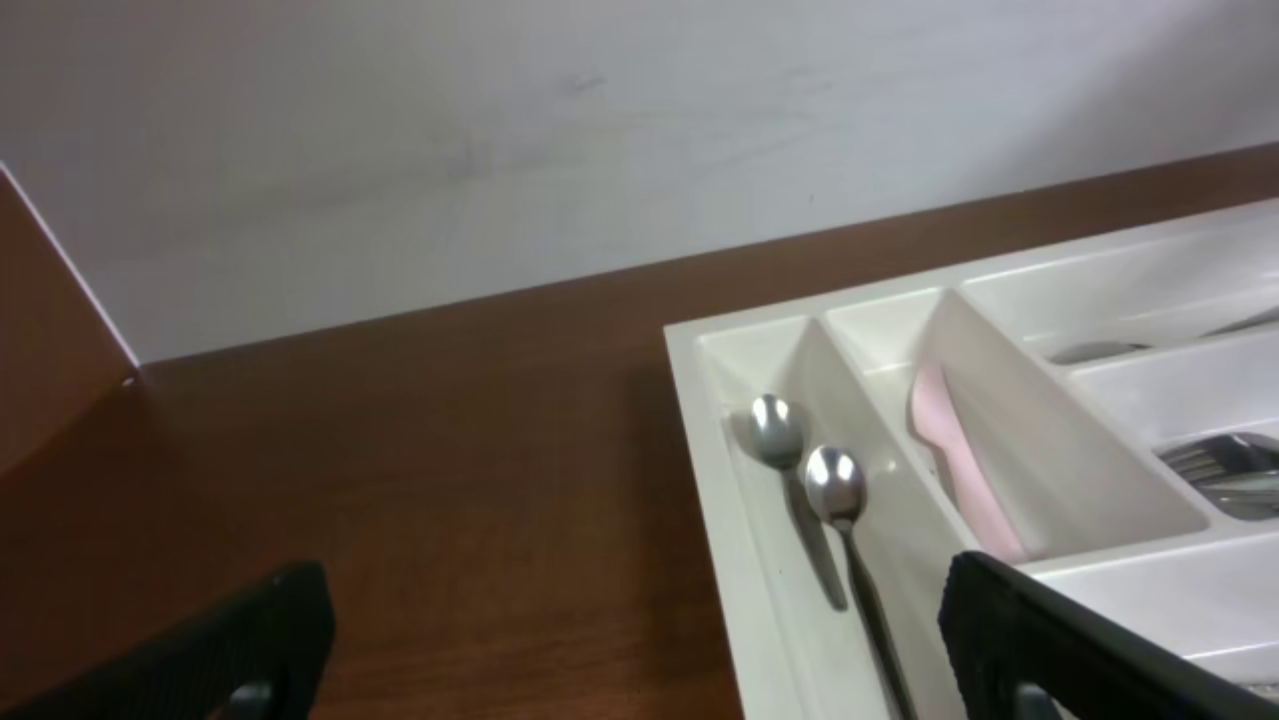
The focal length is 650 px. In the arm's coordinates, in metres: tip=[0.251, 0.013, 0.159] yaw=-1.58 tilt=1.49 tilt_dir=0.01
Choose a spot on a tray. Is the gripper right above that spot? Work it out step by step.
Tray: at (1166, 563)
Spot straight below the gripper: below the image
Error right in the image: about 0.158 m
Error up in the image: about 0.087 m
Image right, in the arm's axes = (cos(yaw), sin(yaw)) = (cos(-1.58), sin(-1.58)) = (-0.009, -1.000)
Image up, in the arm's axes = (-sin(yaw), cos(yaw)) = (1.000, -0.009)
Move = error right * image right + error up * image up = 0.158 * (-0.009, -1.000) + 0.087 * (1.000, -0.009) = (0.086, -0.159) m
New position = tip + move = (0.251, 0.013) + (0.086, -0.159) = (0.337, -0.146) m
Distance to move = sqrt(0.086^2 + (-0.159)^2) = 0.181 m
Lined up (within 0.02 m)? 0.181 >= 0.02, so no
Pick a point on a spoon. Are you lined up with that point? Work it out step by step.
Spoon: at (832, 471)
Spot straight below the gripper: below the image
Error right in the image: about 0.065 m
Error up in the image: about 0.177 m
Image right, in the arm's axes = (cos(yaw), sin(yaw)) = (cos(-1.58), sin(-1.58)) = (-0.009, -1.000)
Image up, in the arm's axes = (-sin(yaw), cos(yaw)) = (1.000, -0.009)
Move = error right * image right + error up * image up = 0.065 * (-0.009, -1.000) + 0.177 * (1.000, -0.009) = (0.176, -0.067) m
New position = tip + move = (0.251, 0.013) + (0.176, -0.067) = (0.427, -0.054) m
Distance to move = sqrt(0.176^2 + (-0.067)^2) = 0.188 m
Lined up (within 0.02 m)? 0.188 >= 0.02, so no
